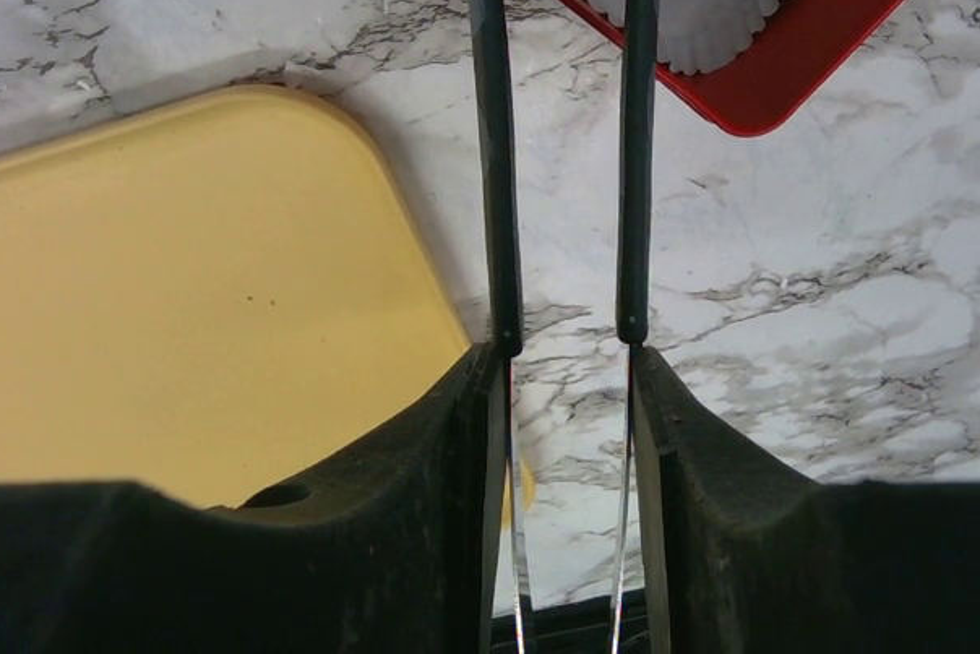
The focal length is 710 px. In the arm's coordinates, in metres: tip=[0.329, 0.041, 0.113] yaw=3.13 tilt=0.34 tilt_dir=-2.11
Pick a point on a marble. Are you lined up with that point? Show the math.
Marble: pixel (937, 255)
Going straight down, the gripper lands at: (526, 162)
Gap right in the picture: about 0.165 m
Gap up in the picture: about -0.057 m
Picture right, in the arm's axes = (cos(yaw), sin(yaw)) = (cos(3.13), sin(3.13)) = (-1.000, 0.012)
Picture up, in the arm's axes = (-sin(yaw), cos(yaw)) = (-0.012, -1.000)
Move = gap right * picture right + gap up * picture up = 0.165 * (-1.000, 0.012) + (-0.057) * (-0.012, -1.000) = (-0.164, 0.059) m
Target = tip + move = (0.329, 0.041) + (-0.164, 0.059) = (0.165, 0.100) m
Length of the move = sqrt((-0.164)^2 + 0.059^2) = 0.174 m
Lined up (within 0.02 m)? 0.174 >= 0.02, so no
